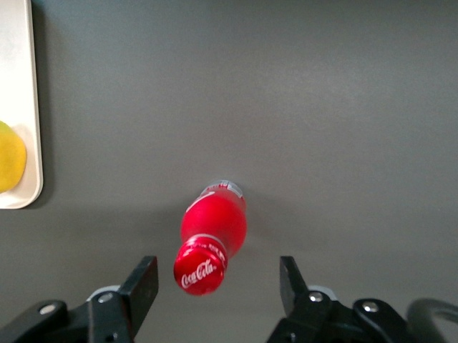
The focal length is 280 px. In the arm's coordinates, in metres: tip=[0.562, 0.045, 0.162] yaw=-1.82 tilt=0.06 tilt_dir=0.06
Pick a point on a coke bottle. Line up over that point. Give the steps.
Coke bottle: pixel (212, 231)
Where the gripper would land: (214, 266)
Error right in the picture ≈ -0.002 m
Error up in the picture ≈ 0.017 m
Picture right, in the arm's axes = (cos(yaw), sin(yaw)) = (cos(-1.82), sin(-1.82)) = (-0.247, -0.969)
Picture up, in the arm's axes = (-sin(yaw), cos(yaw)) = (0.969, -0.247)
Move = error right · picture right + error up · picture up = -0.002 · (-0.247, -0.969) + 0.017 · (0.969, -0.247) = (0.017, -0.002) m
Target = tip + move = (0.562, 0.045) + (0.017, -0.002) = (0.579, 0.043) m
Distance to move = √(0.017² + (-0.002)²) = 0.017 m
Lined up already (within 0.02 m)? 0.017 < 0.02, so yes
